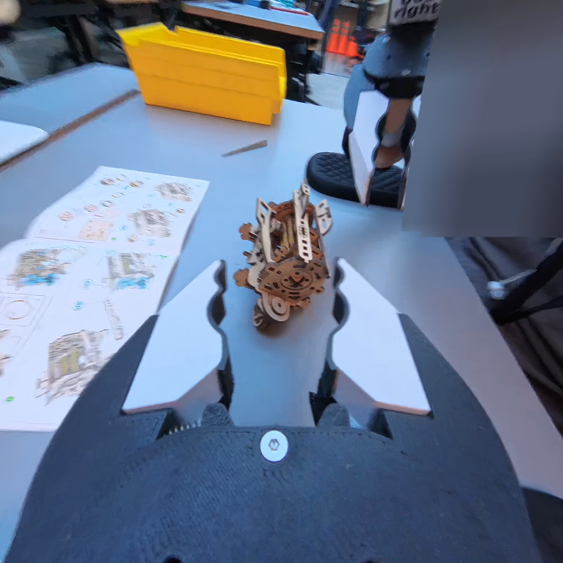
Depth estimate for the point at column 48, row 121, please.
It's roughly 38.7 centimeters from the lens.
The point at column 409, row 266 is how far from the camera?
The point at column 409, row 266 sits about 28.3 centimeters away.
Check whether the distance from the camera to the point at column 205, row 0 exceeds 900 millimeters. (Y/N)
Y
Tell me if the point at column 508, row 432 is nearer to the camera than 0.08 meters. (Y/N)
N
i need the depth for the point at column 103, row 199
About 27.8 centimeters from the camera.
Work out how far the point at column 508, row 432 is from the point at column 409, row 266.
Around 17.0 centimeters, point to point.
